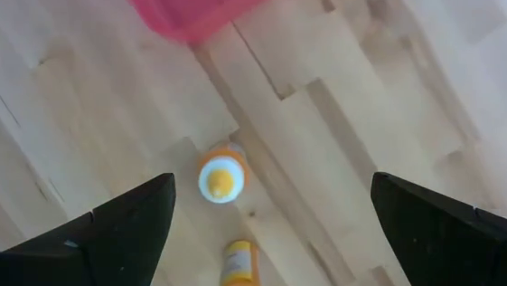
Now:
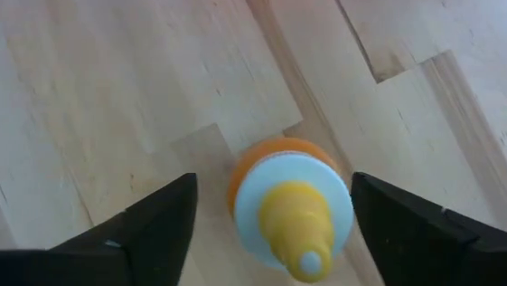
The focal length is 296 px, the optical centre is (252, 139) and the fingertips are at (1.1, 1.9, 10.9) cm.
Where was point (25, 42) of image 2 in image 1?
[58, 97]
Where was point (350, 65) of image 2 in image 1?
[263, 92]
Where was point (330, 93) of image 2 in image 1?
[254, 110]
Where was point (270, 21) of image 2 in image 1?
[213, 70]
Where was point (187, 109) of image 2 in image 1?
[168, 129]
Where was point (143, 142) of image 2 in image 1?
[143, 152]
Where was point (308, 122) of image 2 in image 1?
[243, 129]
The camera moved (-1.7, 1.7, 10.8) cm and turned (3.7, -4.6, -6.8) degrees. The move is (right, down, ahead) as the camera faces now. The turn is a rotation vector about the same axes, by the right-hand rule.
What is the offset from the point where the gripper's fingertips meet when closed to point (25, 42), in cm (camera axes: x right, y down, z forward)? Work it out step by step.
Match in image 1: (58, 97)
Lens distortion: small
Without the rotation = (58, 97) rotated by (-3.7, 4.6, 6.8) degrees = (97, 98)
Disparity in x = 97 − 25 = 72 px
Pixels from centre = 97 − 252 = -155 px
Depth = (focal length × move right − pixels from centre × move ahead) ÷ disparity = (296 × (-1.7) − (-155) × 10.8) ÷ 72 = (-503.2 − (-1674)) ÷ 72 = 1170.8 ÷ 72 = 16.3 cm
Right of the camera ≈ -12.7 cm
Down from the camera ≈ -5.4 cm
Offset = (right, down, depth) − fingertips = (-12.7, -5.4, 16.3) − (1.1, 1.9, 10.9) = (-13.8, -7.3, 5.4) cm
If I closed now, would that point be between the fingertips? no
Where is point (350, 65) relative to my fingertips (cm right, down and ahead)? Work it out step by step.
Match in image 1: (263, 92)
Lens distortion: small
Without the rotation = (263, 92) rotated by (-3.7, 4.6, 6.8) degrees = (291, 114)
Disparity in x = 291 − 350 = -59 px
Pixels from centre = 291 − 252 = 39 px
Depth = (focal length × move right − pixels from centre × move ahead) ÷ disparity = (296 × (-1.7) − 39 × 10.8) ÷ (-59) = (-503.2 − 421.2) ÷ (-59) = -924.4 ÷ (-59) = 15.7 cm
Right of the camera = (x − centre x) × depth ÷ focal length = (350 − 252) × 15.7 ÷ 296 = 5.2 cm
Down from the camera = (y − centre y) × depth ÷ focal length = (65 − 139) × 15.7 ÷ 296 = -3.9 cm
Offset = (right, down, depth) − fingertips = (5.2, -3.9, 15.7) − (1.1, 1.9, 10.9) = (4.1, -5.8, 4.8) cm
If I closed now, would that point be between the fingertips? no
